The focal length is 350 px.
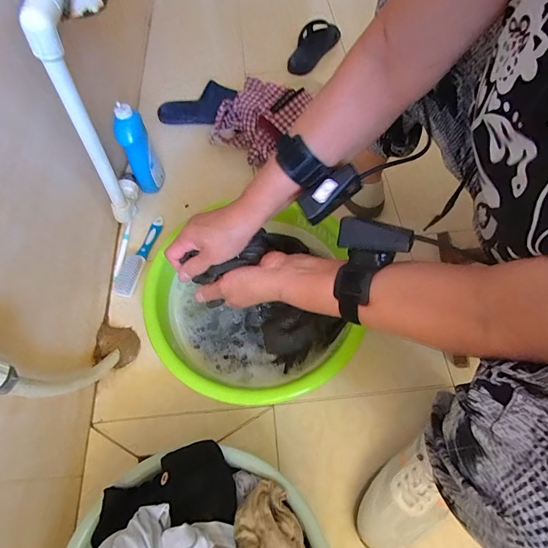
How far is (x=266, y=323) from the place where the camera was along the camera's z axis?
57.7 centimetres

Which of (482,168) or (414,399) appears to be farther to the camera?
(414,399)

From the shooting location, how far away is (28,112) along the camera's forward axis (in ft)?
1.603

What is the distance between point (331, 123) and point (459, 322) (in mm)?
227

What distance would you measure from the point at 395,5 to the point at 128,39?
1.604 metres

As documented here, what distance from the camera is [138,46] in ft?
5.068

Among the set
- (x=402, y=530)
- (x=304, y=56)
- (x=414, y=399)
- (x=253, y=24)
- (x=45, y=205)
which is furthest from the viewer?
(x=253, y=24)

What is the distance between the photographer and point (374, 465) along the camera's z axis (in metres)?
0.523

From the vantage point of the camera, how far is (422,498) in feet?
1.498

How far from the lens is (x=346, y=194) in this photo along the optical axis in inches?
14.60

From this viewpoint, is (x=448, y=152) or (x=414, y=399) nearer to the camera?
(x=448, y=152)

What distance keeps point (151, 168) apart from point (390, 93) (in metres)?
0.556

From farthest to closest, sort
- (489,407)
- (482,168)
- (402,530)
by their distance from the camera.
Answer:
(402,530)
(482,168)
(489,407)

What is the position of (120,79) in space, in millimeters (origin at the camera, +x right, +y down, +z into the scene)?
(-680, -860, 1546)

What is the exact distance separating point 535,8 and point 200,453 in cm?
50.3

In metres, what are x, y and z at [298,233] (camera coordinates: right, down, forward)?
(0.046, -0.076, 0.649)

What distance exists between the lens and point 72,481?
20.16 inches

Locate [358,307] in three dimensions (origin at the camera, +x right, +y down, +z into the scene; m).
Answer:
(0.080, 0.031, 0.328)

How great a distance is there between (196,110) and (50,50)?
1.602ft

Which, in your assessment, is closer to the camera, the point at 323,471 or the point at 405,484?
the point at 405,484

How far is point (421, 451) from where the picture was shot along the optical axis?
0.471 meters

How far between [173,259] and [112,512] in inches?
11.76

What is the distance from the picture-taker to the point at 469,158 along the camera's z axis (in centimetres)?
44.6
